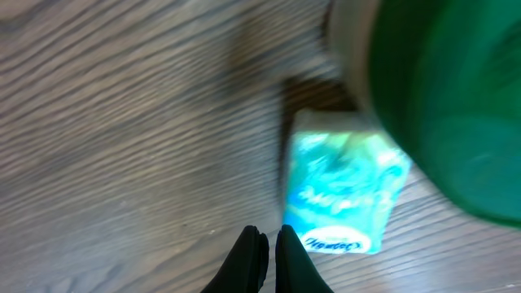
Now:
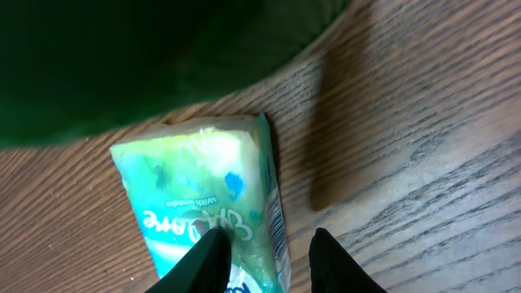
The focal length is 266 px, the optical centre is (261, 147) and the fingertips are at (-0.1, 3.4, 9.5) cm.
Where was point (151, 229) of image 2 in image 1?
[302, 199]
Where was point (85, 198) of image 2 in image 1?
[185, 163]
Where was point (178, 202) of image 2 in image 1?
[340, 183]
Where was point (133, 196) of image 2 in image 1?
[300, 173]
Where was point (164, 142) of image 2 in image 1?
[346, 135]
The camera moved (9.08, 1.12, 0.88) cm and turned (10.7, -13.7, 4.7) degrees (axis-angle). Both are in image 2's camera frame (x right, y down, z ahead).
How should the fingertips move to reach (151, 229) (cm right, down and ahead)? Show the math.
Same point in image 1: (302, 199)
Lens distortion: small
With the camera's turn undone = (302, 199) rotated by (-10.7, 13.7, -4.7) degrees = (383, 252)
Parallax in x = 383 - 151 = 232 px
Pixels from centre = 383 - 261 = 122 px
Depth = (focal length × move right - pixels from centre × move ahead) / parallax = (266 × 9.08 - 122 × 0.88) / 232 = (2415.28 - 107.36) / 232 = 2307.92 / 232 = 9.9 cm
Right of the camera = (x - centre x) × depth / focal length = (151 - 261) × 9.9 / 266 = -4.1 cm
Down from the camera = (y - centre y) × depth / focal length = (229 - 147) × 9.9 / 266 = 3.1 cm
From the fingertips = (right, down, depth) - fingertips = (-4.1, 3.1, 9.9) - (-0.1, 3.4, 9.5) = (-4.0, -0.3, 0.4) cm
Would the fingertips close on that exact spot? maybe
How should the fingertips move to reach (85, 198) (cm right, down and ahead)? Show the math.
Same point in image 1: (185, 163)
Lens distortion: small
With the camera's turn undone = (185, 163) rotated by (-10.7, 13.7, -4.7) degrees = (253, 216)
Parallax in x = 253 - 85 = 168 px
Pixels from centre = 253 - 261 = -8 px
Depth = (focal length × move right - pixels from centre × move ahead) / parallax = (266 × 9.08 - (-8) × 0.88) / 168 = (2415.28 - (-7.04)) / 168 = 2422.32 / 168 = 14.4 cm
Right of the camera ≈ -9.6 cm
Down from the camera ≈ 2.9 cm
From the fingertips = (right, down, depth) - fingertips = (-9.6, 2.9, 14.4) - (-0.1, 3.4, 9.5) = (-9.5, -0.5, 4.9) cm
Would the fingertips close on that exact spot? no
